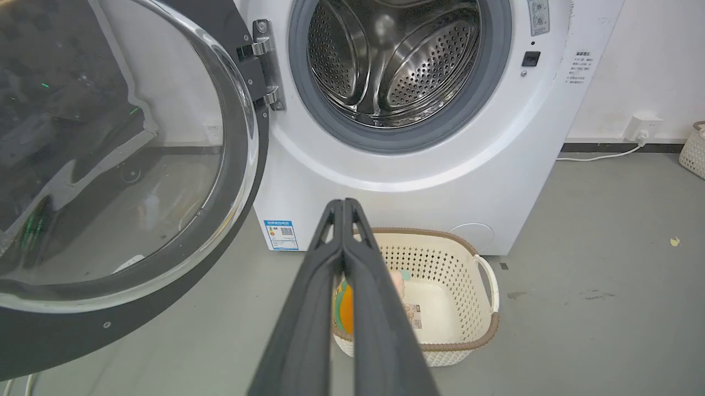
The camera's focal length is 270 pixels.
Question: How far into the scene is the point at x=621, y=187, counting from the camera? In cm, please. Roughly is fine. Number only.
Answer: 89

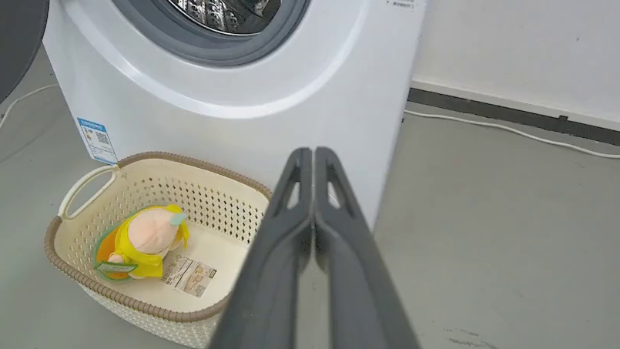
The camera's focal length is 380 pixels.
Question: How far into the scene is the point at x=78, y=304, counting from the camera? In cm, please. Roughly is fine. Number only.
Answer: 61

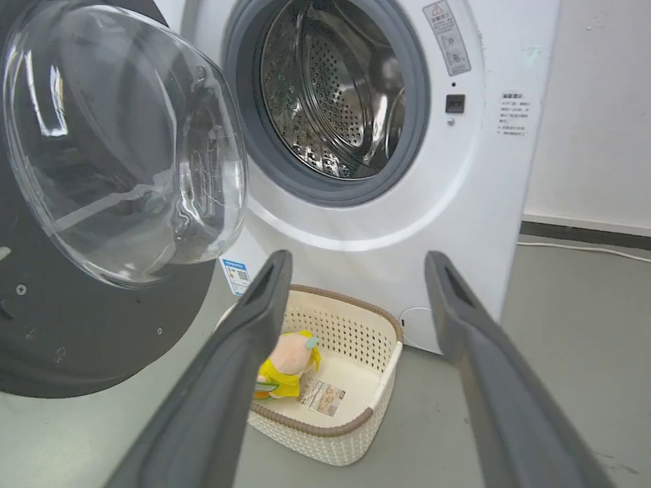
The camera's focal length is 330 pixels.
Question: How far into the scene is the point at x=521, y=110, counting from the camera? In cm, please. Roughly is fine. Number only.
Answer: 35

